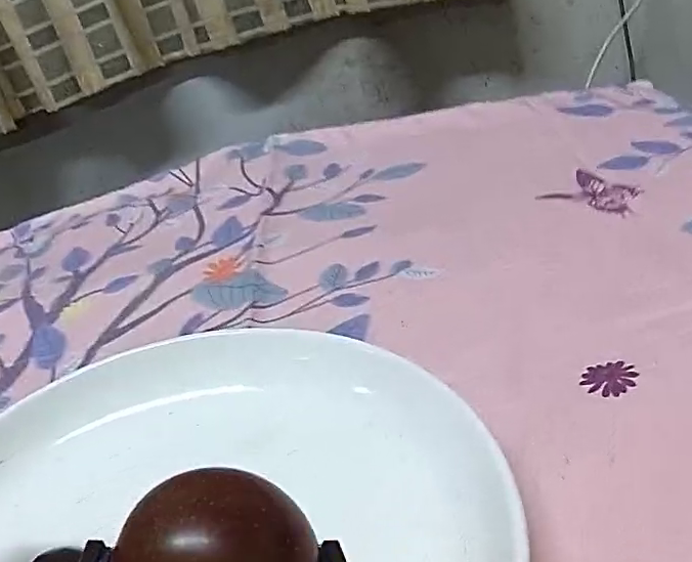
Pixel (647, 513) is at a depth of one hundred ninety-one millimetres.
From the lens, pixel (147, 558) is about ninety-four millimetres away.
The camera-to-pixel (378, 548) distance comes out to one hundred ninety-eight millimetres.
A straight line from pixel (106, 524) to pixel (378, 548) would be one hundred fifteen millimetres long.
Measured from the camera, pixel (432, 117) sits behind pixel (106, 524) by three hundred fifty-four millimetres.
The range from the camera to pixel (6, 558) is two hundred twenty millimetres.
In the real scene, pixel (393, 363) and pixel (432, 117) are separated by three hundred ninety-two millimetres, point to point.
